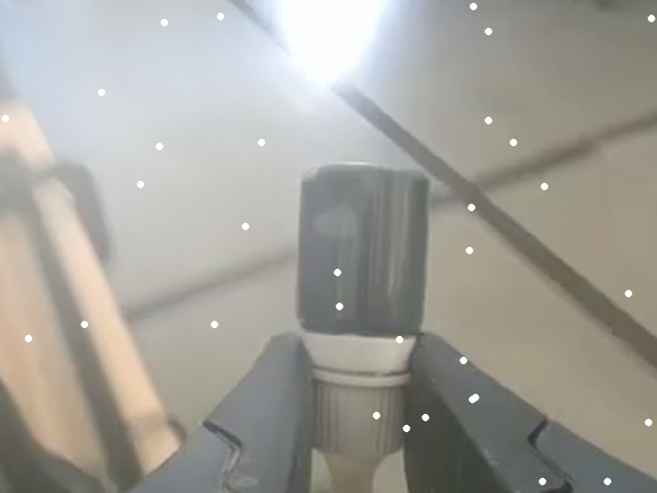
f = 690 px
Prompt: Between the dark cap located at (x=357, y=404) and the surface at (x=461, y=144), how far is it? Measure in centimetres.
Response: roughly 234 centimeters

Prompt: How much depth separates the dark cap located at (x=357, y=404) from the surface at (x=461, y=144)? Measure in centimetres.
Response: Around 227 centimeters deeper.

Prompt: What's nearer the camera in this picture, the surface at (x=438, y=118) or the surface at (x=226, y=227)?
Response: The surface at (x=226, y=227) is closer.

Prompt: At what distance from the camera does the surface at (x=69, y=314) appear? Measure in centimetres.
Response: It's 54 centimeters away.

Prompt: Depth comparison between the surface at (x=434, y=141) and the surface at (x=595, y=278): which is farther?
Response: The surface at (x=434, y=141) lies farther out.

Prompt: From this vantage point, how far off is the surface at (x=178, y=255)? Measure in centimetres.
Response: Close to 186 centimeters.

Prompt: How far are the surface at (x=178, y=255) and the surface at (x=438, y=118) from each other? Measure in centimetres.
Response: Estimated: 112 centimeters.

